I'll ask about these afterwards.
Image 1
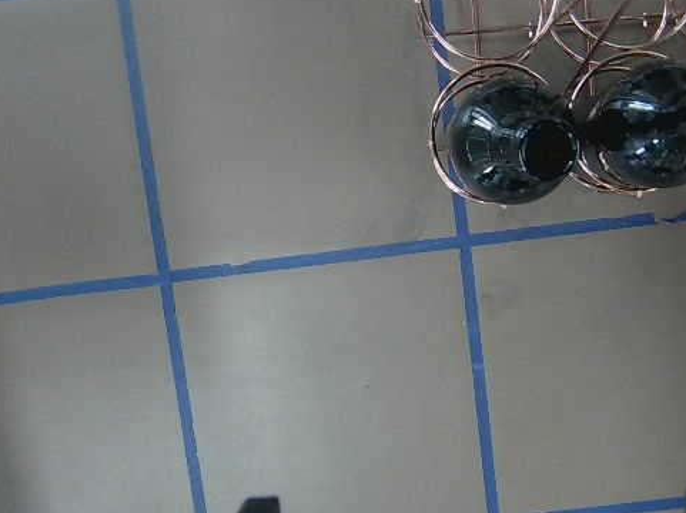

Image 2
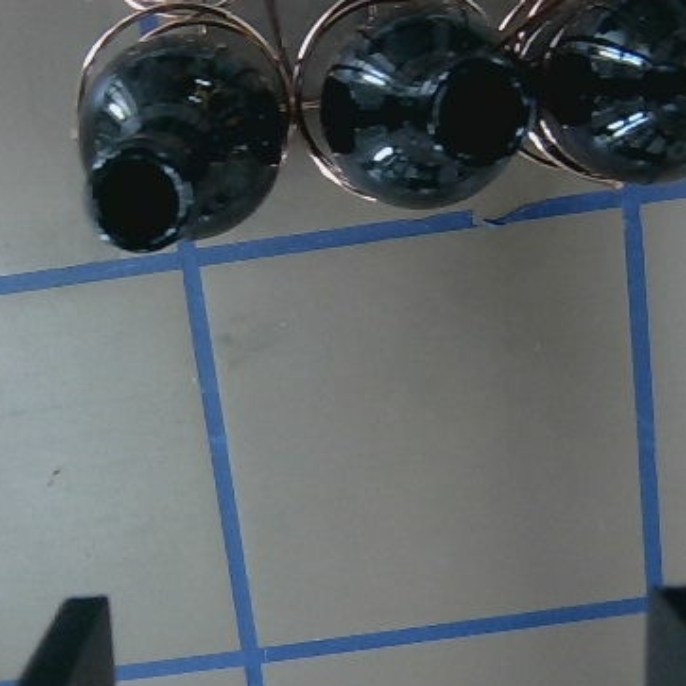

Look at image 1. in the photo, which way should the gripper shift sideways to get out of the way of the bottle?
left

